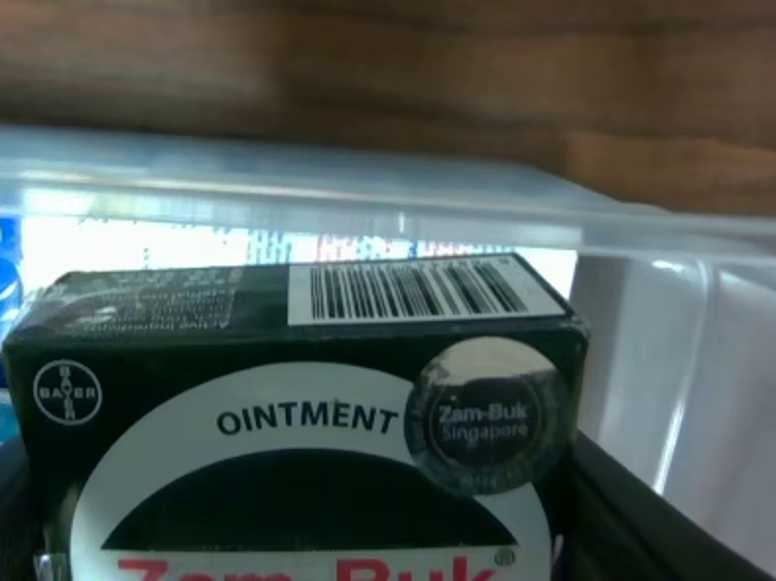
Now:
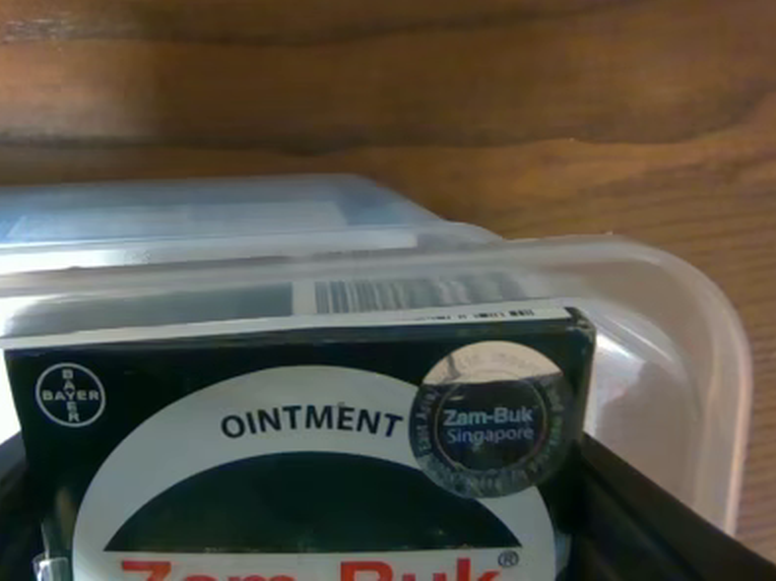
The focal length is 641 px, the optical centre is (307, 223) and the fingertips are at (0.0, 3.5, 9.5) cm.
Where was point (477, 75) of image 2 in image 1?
[641, 75]
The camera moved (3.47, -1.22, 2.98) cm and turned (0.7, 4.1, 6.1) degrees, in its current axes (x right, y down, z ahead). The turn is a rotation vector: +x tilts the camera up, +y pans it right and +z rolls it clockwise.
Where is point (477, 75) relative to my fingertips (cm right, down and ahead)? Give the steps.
In image 1: (641, 75)
Lens distortion: small
With the camera's turn undone = (641, 75) rotated by (-0.7, -4.1, -6.1) degrees = (568, 57)
Shift in x = 568 - 477 = 91 px
Pixels from centre = 568 - 307 = 261 px
Depth = (focal length * move right - pixels from centre * move ahead) / shift = (641 * 3.47 - 261 * 2.98) / 91 = (2224.27 - 777.78) / 91 = 1446.49 / 91 = 15.9 cm
Right of the camera = (x - centre x) * depth / focal length = (477 - 307) * 15.9 / 641 = 4.2 cm
Down from the camera = (y - centre y) * depth / focal length = (75 - 223) * 15.9 / 641 = -3.7 cm
Offset = (right, down, depth) - fingertips = (4.2, -3.7, 15.9) - (0.0, 3.5, 9.5) = (4.2, -7.2, 6.4) cm
Between the fingers? no
